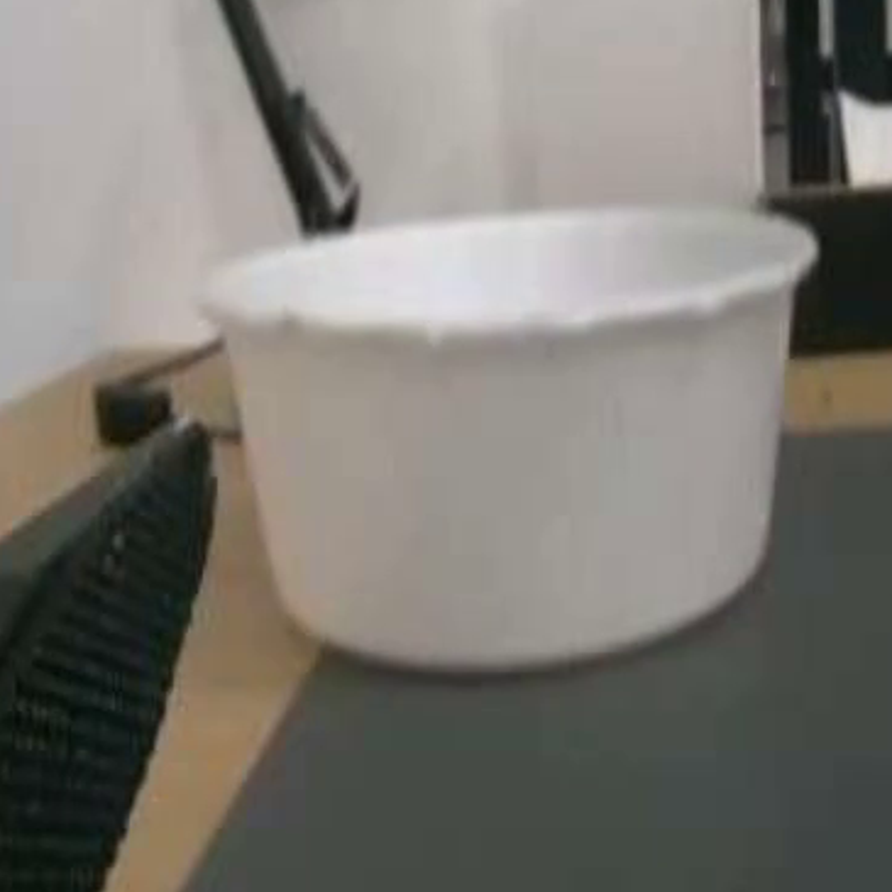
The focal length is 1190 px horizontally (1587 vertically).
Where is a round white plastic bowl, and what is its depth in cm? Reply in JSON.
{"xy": [504, 414], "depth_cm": 36.6}
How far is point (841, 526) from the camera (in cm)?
50.0
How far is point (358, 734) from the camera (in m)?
0.372
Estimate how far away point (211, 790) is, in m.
0.355
